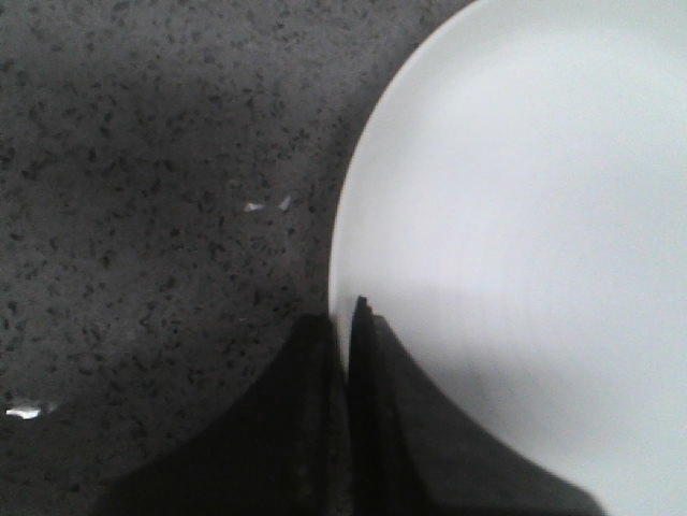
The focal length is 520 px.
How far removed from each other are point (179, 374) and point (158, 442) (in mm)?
16

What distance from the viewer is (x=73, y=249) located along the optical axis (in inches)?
5.01

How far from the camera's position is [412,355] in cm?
14.6

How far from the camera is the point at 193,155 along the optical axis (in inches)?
5.41

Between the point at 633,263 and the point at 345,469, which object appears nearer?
the point at 345,469

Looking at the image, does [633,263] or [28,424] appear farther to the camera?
[633,263]

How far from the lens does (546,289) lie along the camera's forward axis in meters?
0.161

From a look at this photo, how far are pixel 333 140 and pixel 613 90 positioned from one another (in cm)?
9.7

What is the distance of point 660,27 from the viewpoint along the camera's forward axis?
172 millimetres

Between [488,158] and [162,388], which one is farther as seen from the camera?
[488,158]

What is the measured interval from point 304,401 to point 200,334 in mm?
57

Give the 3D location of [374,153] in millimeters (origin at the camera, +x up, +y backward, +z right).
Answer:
(23, -147, 8)

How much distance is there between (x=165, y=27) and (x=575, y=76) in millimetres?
125

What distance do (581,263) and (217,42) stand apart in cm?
12.6

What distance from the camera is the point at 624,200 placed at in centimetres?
17.2

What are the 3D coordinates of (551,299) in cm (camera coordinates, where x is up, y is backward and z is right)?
(-2.0, -16.1, 6.3)

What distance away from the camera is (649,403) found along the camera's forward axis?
16.5 centimetres

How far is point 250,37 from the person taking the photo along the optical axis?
146 millimetres

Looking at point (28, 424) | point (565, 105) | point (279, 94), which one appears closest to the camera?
point (28, 424)

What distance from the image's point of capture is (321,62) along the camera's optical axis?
0.150 metres

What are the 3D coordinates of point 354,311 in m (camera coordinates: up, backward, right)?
(-0.020, -0.134, 0.003)

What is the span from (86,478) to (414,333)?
87 mm

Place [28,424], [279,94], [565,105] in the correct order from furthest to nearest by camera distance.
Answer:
[565,105] → [279,94] → [28,424]
